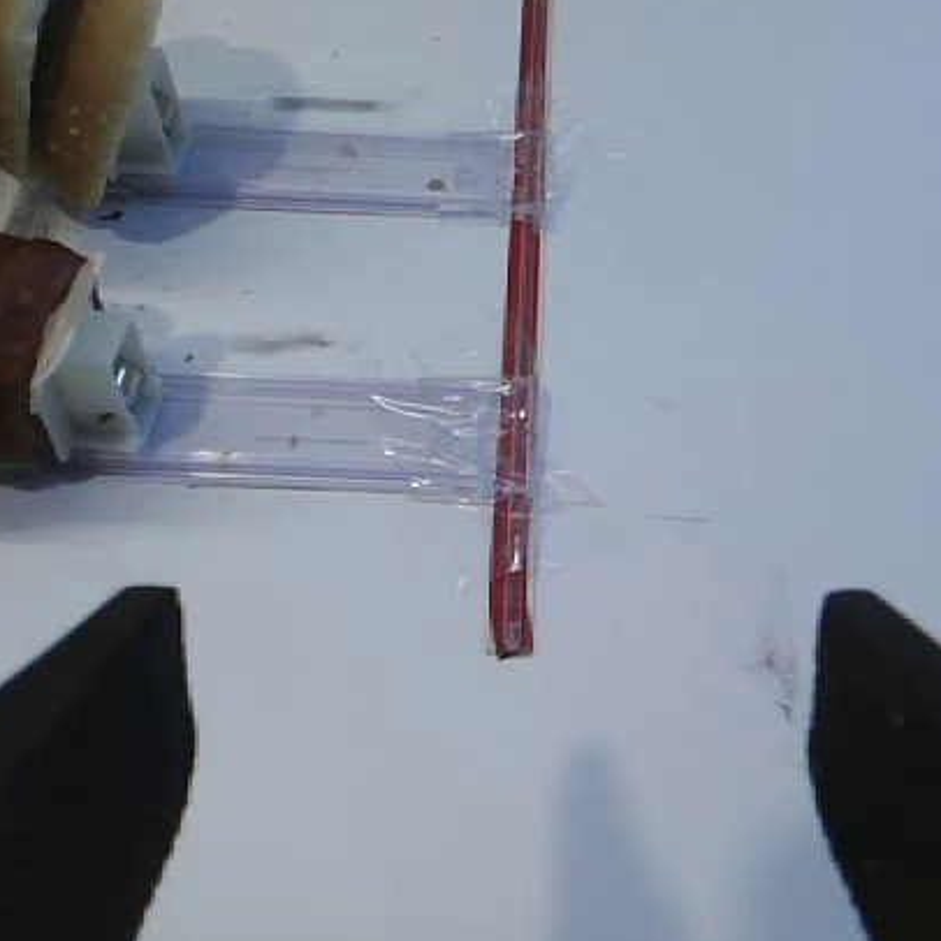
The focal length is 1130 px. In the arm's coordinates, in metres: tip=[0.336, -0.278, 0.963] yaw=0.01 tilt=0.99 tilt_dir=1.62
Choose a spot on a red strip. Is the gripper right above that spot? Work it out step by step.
Red strip: pixel (524, 246)
Going straight down, the gripper lands at: (543, 938)
Offset right in the image ≈ -0.002 m
Offset up in the image ≈ 0.209 m
Image right, in the arm's axes = (cos(yaw), sin(yaw)) = (cos(0.01), sin(0.01)) = (1.000, 0.010)
Image up, in the arm's axes = (-sin(yaw), cos(yaw)) = (-0.010, 1.000)
Move = offset right * image right + offset up * image up = -0.002 * (1.000, 0.010) + 0.209 * (-0.010, 1.000) = (-0.004, 0.209) m
New position = tip + move = (0.336, -0.278) + (-0.004, 0.209) = (0.332, -0.069) m
Distance to move = sqrt((-0.004)^2 + 0.209^2) = 0.209 m
Lined up (within 0.02 m)? 0.209 >= 0.02, so no
